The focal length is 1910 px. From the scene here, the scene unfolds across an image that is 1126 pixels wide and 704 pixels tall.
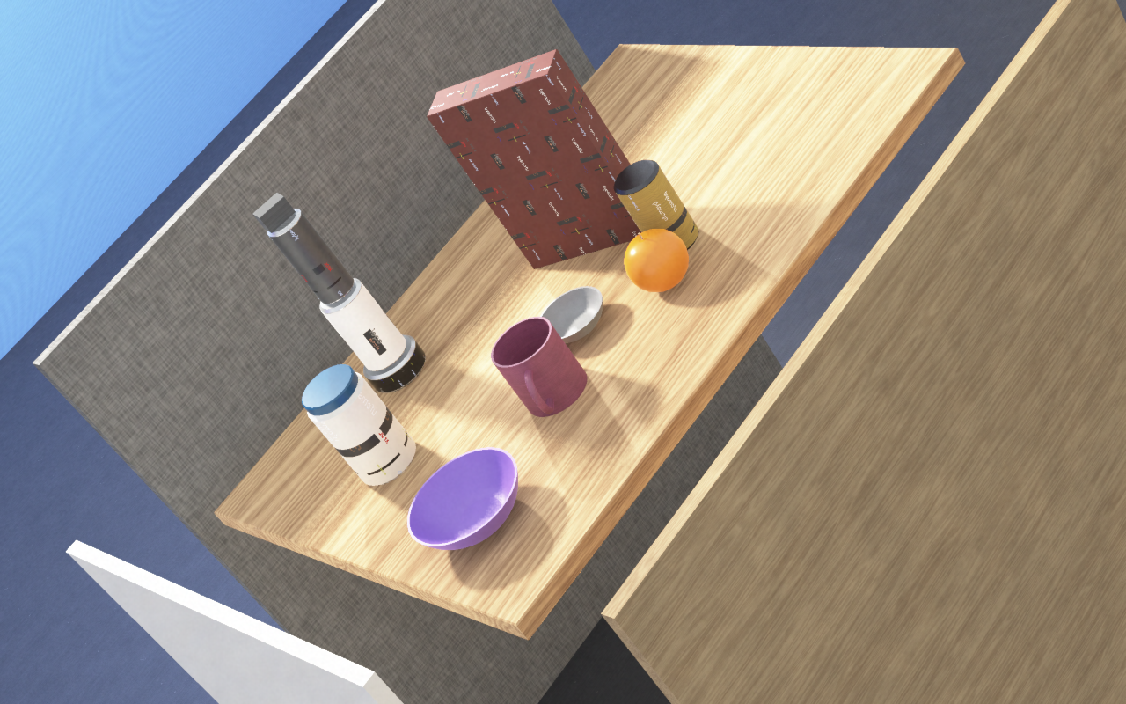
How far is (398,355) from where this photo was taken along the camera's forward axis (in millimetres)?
2598

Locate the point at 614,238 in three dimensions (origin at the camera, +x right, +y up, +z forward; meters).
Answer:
(0.070, 0.153, 2.588)

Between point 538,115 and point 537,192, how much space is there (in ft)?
0.427

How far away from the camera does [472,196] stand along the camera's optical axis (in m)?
3.007

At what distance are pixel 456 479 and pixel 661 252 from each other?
0.386 meters

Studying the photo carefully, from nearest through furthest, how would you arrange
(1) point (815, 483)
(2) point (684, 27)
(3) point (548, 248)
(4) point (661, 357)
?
(1) point (815, 483), (4) point (661, 357), (3) point (548, 248), (2) point (684, 27)

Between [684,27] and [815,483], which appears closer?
[815,483]

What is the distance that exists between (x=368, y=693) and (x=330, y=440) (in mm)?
500

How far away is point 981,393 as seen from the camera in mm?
2213

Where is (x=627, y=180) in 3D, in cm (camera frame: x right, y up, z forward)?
(8.3, 22.1, 245.7)

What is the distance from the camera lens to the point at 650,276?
2.415 metres

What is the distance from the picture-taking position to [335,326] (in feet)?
8.406

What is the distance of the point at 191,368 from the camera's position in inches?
106.94

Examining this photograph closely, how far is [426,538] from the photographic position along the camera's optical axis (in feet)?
7.531

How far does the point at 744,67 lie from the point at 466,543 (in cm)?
90.5

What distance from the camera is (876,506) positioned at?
6.939 ft

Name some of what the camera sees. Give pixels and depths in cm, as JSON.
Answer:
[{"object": "box", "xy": [538, 157], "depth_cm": 251.5}, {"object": "jar", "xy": [358, 425], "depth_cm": 240.8}]

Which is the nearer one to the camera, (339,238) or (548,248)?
(548,248)
